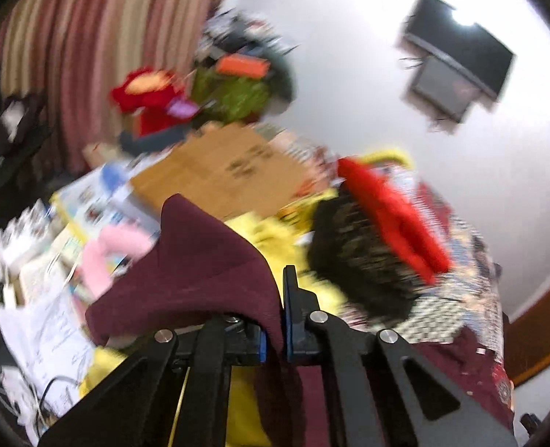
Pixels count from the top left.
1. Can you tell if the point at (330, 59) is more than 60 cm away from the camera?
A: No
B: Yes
B
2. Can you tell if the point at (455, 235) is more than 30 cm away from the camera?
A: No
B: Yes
B
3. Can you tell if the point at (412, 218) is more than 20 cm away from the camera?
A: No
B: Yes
B
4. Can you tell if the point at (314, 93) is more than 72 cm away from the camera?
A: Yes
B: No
A
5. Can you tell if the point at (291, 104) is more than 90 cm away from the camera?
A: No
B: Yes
B
